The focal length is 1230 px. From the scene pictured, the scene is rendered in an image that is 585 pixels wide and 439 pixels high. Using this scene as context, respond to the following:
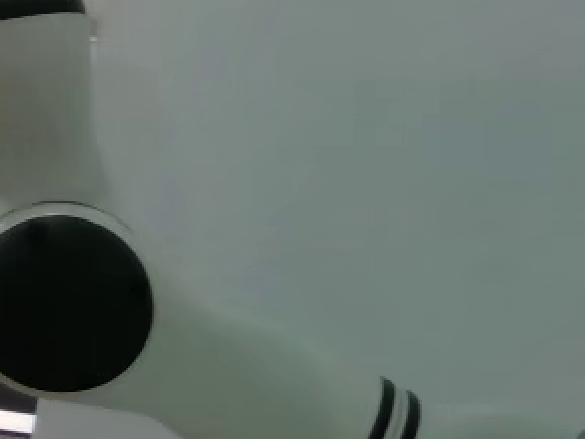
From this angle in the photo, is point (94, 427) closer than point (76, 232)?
No

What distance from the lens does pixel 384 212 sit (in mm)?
775

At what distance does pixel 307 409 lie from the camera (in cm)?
47.3

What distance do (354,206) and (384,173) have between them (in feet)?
0.092

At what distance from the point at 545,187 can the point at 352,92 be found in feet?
0.444

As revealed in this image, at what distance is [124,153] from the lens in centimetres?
81.1

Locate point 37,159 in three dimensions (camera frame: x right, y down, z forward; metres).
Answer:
(-0.086, -0.020, 0.439)

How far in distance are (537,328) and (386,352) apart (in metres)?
0.096

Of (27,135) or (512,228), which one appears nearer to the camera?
(27,135)

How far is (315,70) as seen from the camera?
2.582 feet

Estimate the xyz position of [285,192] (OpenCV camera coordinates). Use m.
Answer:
(-0.004, -0.017, 0.788)

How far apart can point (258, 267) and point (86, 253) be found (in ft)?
1.184

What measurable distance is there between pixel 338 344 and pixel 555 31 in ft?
0.780

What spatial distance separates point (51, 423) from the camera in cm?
81.6

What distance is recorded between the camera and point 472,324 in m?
0.763

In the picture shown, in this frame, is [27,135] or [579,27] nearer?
[27,135]

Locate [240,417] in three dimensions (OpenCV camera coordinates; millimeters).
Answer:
(-20, 74, 463)

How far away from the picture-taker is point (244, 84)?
0.796 m

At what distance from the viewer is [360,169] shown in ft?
2.553

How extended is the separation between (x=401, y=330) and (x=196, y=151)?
0.569 ft

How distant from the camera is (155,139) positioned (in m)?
0.807
